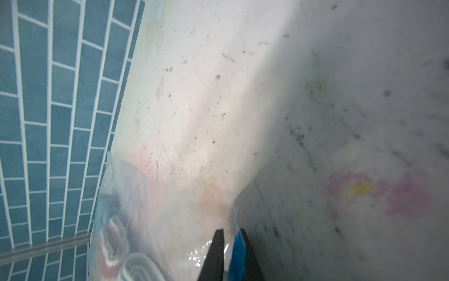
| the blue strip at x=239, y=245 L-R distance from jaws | 0.6 centimetres right |
